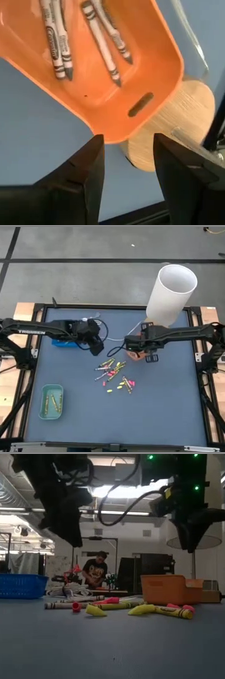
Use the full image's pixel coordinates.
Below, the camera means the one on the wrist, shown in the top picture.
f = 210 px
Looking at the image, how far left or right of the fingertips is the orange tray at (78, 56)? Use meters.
Left 0.041 m
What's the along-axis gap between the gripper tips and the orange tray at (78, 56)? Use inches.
4.2 in
